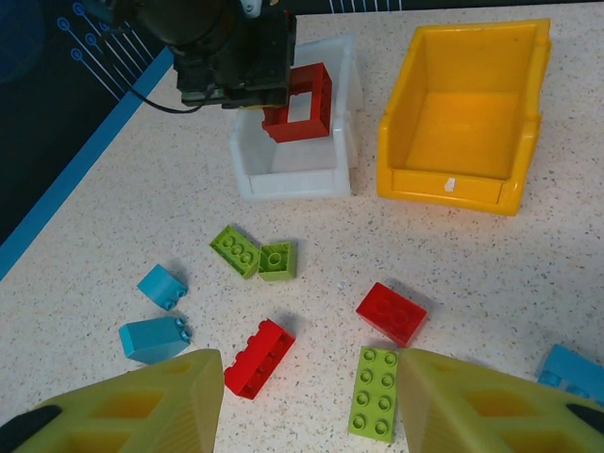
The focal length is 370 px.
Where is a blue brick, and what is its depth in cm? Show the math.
Pixel: (152, 342)
Endpoints: (123, 346), (189, 334)
Size in pixels = √((189 − 123)² + (346 − 334)²) = 67 px
True size ≈ 5.9 cm
Distance = focal length × true size ÷ size in pixels = 370 × 5.9 ÷ 67 = 32.6 cm
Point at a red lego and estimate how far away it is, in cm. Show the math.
Pixel: (257, 362)
Endpoints: (233, 393), (280, 328)
Size in pixels = √((280 − 233)² + (393 − 328)²) = 80 px
True size ≈ 6.3 cm
Distance = focal length × true size ÷ size in pixels = 370 × 6.3 ÷ 80 = 29.1 cm
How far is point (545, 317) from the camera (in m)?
0.281
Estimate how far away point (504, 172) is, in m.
0.348
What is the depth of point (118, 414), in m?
0.070
